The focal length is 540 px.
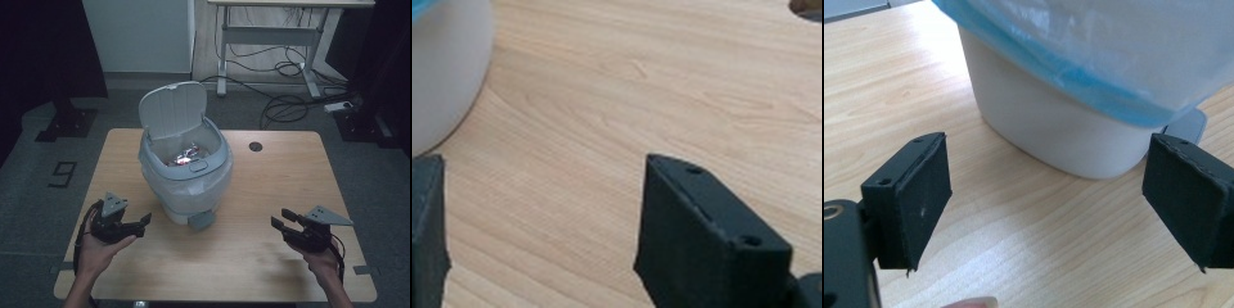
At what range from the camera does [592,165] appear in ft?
0.931

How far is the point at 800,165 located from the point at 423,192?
23.2 centimetres

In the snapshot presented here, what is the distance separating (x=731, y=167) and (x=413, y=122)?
0.535ft

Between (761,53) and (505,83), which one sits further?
(761,53)

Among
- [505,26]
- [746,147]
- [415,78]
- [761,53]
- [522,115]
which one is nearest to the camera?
[415,78]

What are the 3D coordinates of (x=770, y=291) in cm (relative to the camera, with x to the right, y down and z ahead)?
(2.0, 1.9, 7.8)

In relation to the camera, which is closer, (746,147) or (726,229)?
(726,229)

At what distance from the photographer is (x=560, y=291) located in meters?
0.223

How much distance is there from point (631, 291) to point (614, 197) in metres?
0.055

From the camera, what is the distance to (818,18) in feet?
1.349

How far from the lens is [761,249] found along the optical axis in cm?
7.6

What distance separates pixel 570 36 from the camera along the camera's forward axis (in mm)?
389

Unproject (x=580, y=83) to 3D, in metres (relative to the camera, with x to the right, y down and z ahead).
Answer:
(-0.024, -0.044, 0.342)

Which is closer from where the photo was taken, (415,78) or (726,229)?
(726,229)

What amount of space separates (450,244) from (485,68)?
0.140m

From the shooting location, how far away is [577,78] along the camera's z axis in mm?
347

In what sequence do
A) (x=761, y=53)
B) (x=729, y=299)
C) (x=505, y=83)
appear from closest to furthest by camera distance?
(x=729, y=299) → (x=505, y=83) → (x=761, y=53)

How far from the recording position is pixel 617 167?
0.283m

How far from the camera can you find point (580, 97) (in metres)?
0.331

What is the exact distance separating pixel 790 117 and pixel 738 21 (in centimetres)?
11.3

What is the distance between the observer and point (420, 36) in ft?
0.820

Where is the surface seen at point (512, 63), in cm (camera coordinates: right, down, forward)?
(-7.1, -6.2, 36.2)

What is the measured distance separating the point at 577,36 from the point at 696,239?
0.321 m
